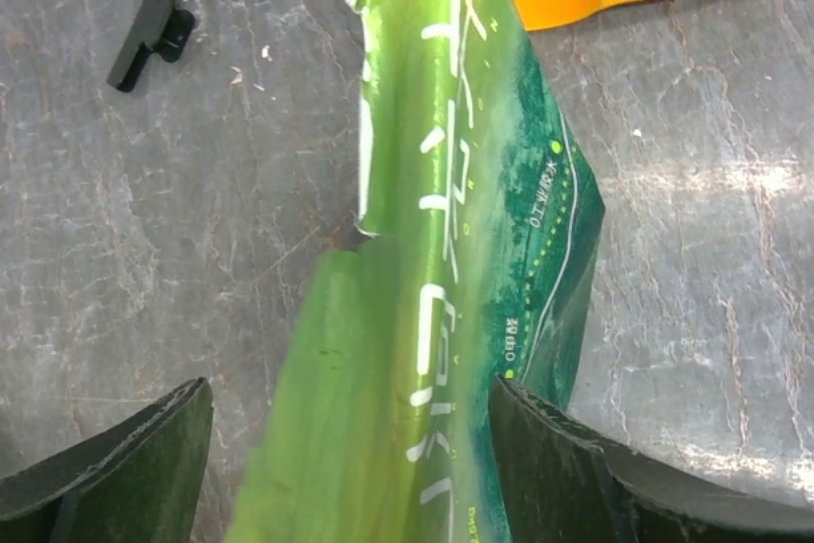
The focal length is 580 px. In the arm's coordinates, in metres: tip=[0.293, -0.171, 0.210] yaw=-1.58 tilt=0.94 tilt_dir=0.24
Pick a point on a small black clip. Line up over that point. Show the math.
Small black clip: at (166, 39)
Where the gripper would land: (461, 360)
Gap right in the picture ~ -0.193 m
Gap up in the picture ~ 0.212 m
Picture right, in the arm's axes = (cos(yaw), sin(yaw)) = (cos(-1.58), sin(-1.58)) = (-0.009, -1.000)
Picture up, in the arm's axes = (-sin(yaw), cos(yaw)) = (1.000, -0.009)
Move = gap right * picture right + gap up * picture up = -0.193 * (-0.009, -1.000) + 0.212 * (1.000, -0.009) = (0.214, 0.191) m
Goal = tip + move = (0.293, -0.171) + (0.214, 0.191) = (0.507, 0.020) m
Length of the move = sqrt(0.214**2 + 0.191**2) = 0.287 m
Lined up to begin with (within 0.02 m)? 0.287 >= 0.02, so no
